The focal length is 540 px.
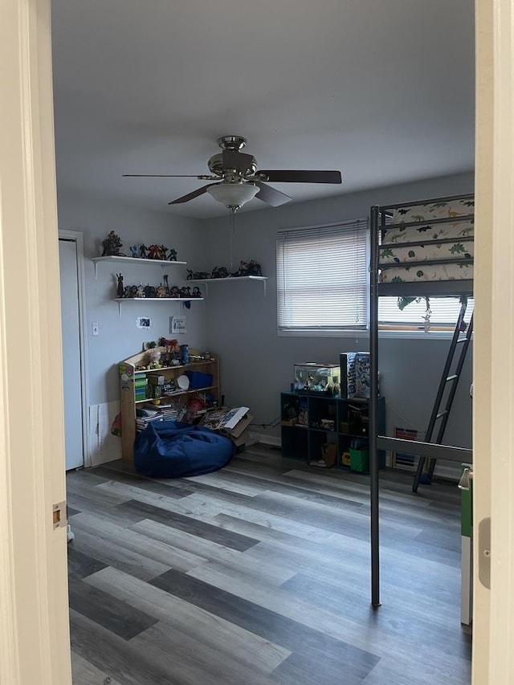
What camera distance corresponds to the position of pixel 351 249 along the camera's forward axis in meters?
5.10

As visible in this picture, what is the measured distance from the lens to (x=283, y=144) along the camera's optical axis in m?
3.52

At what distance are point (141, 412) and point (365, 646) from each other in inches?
134

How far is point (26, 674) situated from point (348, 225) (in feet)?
15.0

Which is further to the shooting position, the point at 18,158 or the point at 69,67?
the point at 69,67

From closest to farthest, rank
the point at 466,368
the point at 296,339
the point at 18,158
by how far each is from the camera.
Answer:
the point at 18,158
the point at 466,368
the point at 296,339

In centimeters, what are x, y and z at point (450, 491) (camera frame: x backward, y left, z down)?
(-427, -155, 118)

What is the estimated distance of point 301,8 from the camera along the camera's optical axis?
1.96 meters

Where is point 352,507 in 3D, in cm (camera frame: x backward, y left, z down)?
(-394, -71, 121)

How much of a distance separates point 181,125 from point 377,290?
1.53 meters

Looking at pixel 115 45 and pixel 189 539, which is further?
pixel 189 539

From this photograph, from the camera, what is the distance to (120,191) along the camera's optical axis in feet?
15.7

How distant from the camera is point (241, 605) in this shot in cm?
265

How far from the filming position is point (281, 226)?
5.55 m

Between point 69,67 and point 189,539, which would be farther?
point 189,539

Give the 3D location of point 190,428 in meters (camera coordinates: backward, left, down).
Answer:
(-5.31, 0.66, 0.85)

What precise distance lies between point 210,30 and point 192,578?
2651 mm

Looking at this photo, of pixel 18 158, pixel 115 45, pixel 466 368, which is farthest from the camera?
pixel 466 368

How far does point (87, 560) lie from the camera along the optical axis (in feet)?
10.3

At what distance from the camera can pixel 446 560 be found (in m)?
3.09

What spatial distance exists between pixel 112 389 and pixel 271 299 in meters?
1.87

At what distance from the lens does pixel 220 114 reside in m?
2.97

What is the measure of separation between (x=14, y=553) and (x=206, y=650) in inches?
62.2
